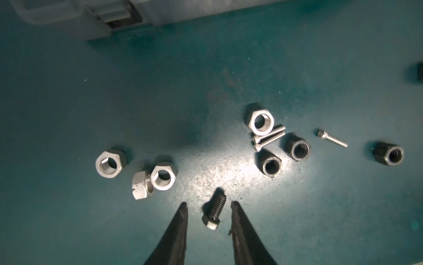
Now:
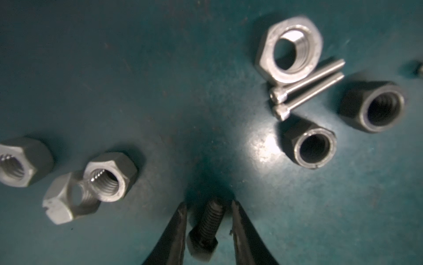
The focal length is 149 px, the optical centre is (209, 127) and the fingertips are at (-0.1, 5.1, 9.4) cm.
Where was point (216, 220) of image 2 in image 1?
[221, 205]
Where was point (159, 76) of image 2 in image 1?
[198, 124]
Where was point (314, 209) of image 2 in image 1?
[273, 202]
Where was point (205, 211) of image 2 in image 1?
[215, 199]
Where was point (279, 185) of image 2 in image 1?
[255, 185]
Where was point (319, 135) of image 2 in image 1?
[274, 160]
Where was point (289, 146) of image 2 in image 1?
[260, 165]
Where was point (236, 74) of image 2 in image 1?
[236, 127]
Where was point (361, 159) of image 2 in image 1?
[294, 174]
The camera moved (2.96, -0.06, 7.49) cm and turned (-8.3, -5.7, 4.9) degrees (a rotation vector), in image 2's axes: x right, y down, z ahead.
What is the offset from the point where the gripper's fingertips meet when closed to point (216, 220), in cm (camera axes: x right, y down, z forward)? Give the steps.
In image 1: (221, 205)
Lens distortion: small
Without the rotation = (221, 205) rotated by (8.3, 5.7, -4.9) degrees = (240, 178)
Disparity in y = 178 − 220 = -42 px
Pixels from centre = 178 − 127 = 51 px
Depth = (focal length × move down − pixels from centre × move ahead) / disparity = (149 × (-0.06) − 51 × 7.49) / (-42) = (-8.94 − 381.99) / (-42) = -390.93 / (-42) = 9.3 cm
Right of the camera ≈ 0.5 cm
Down from the camera ≈ 5.4 cm
Offset = (right, down, depth) − fingertips = (0.5, 5.4, 9.3) − (-0.1, 5.1, 9.4) = (0.6, 0.3, -0.1) cm
Would closing now pinch that exact spot? yes
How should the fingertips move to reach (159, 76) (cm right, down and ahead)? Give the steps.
In image 1: (198, 124)
Lens distortion: small
Without the rotation = (198, 124) rotated by (8.3, 5.7, -4.9) degrees = (212, 103)
Disparity in x = 212 − 159 = 53 px
Pixels from centre = 212 − 209 = 3 px
Depth = (focal length × move right − pixels from centre × move ahead) / disparity = (149 × 2.96 − 3 × 7.49) / 53 = (441.04 − 22.47) / 53 = 418.57 / 53 = 7.9 cm
Right of the camera ≈ -2.6 cm
Down from the camera ≈ -2.5 cm
Offset = (right, down, depth) − fingertips = (-2.6, -2.5, 7.9) − (-0.1, 5.1, 9.4) = (-2.5, -7.6, -1.5) cm
Would closing now pinch that exact spot? no
